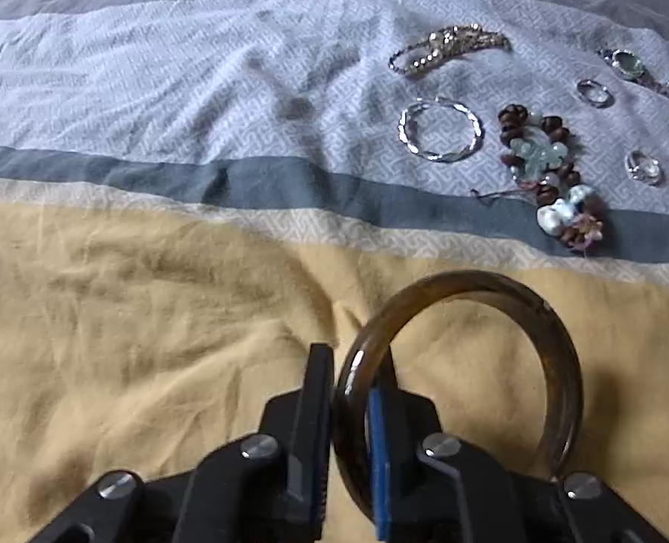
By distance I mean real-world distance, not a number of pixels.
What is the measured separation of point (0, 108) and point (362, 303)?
11.70 inches

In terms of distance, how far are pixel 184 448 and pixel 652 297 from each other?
0.178 meters

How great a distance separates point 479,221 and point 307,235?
0.226 ft

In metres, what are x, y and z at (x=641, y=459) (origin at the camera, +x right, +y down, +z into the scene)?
(0.099, 0.064, 0.118)

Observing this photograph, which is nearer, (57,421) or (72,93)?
(57,421)

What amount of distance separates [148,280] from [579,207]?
0.178m

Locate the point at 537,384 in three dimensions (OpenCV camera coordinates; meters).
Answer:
(0.067, 0.039, 0.140)

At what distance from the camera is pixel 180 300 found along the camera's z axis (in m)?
0.169

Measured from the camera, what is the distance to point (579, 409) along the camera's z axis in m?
0.110

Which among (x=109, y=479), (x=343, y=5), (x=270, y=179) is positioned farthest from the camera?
(x=343, y=5)

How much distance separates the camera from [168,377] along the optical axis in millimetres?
153

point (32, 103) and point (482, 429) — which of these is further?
point (32, 103)

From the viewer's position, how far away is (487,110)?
0.685 ft

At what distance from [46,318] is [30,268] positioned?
0.031 m

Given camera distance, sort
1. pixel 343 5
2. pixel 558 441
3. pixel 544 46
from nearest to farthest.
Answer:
pixel 558 441 → pixel 544 46 → pixel 343 5

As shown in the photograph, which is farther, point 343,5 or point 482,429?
point 343,5

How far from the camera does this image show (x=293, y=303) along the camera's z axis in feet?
0.544

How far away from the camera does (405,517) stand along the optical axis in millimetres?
66

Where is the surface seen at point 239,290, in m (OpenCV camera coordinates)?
(-0.035, 0.007, 0.170)

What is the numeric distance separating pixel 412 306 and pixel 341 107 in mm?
134

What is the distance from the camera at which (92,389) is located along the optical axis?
15.3 centimetres

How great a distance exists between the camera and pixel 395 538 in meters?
0.066

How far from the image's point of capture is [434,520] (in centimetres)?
6.6
